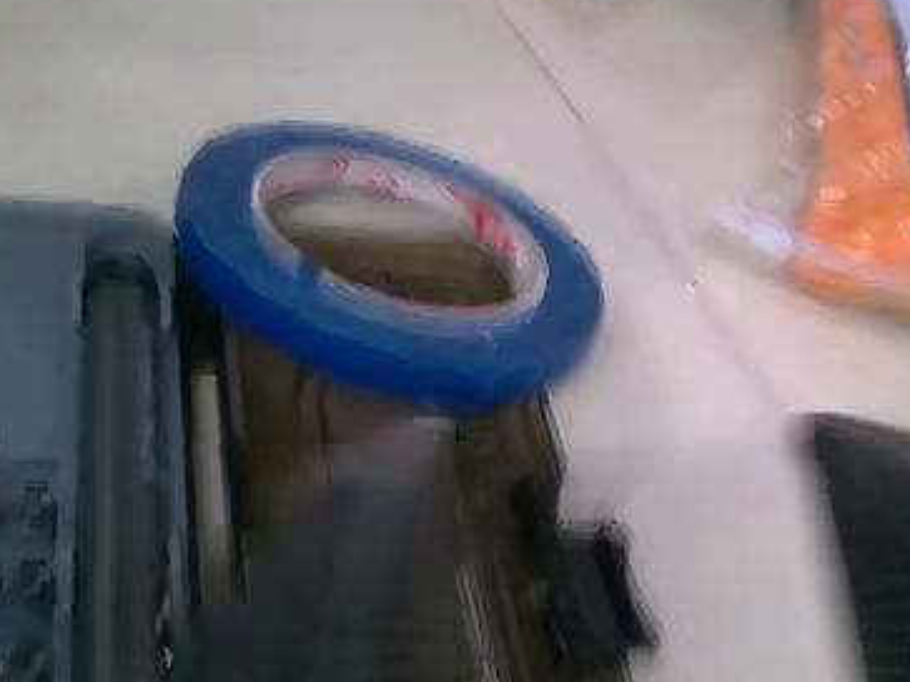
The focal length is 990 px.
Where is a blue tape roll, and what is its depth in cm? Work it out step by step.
Location: (470, 359)
Opposite edges: (179, 196), (593, 334)
Size in the image = √((593 - 179)² + (334 - 196)²) = 436 px
Physical size ≈ 10.7 cm
Distance from the camera = focal length · physical size / size in the image = 990 · 10.7 / 436 = 24.3 cm
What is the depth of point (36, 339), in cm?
21.3
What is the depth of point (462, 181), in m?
0.279
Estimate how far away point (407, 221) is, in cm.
27.5
